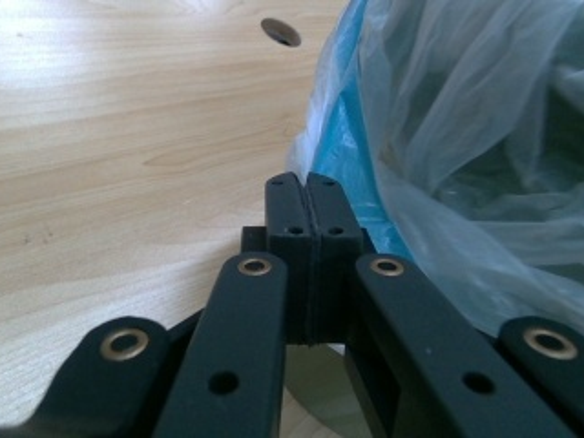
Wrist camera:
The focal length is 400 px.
Query: What's the range from the camera to the spot at [146, 106]? Measure in inches. Tell me briefly.
Result: It's about 11.2 inches away.
Query: Is the spot at [351, 181] in excess of 9.5 inches from the lens?
Result: nope
Query: Quick one: the spot at [114, 241] nearer the lens than the spot at [573, 407]?
Result: nope
Query: What is the depth value of the spot at [491, 376]? Measure in inches. Tell me briefly.
Result: Estimated at 2.1 inches.
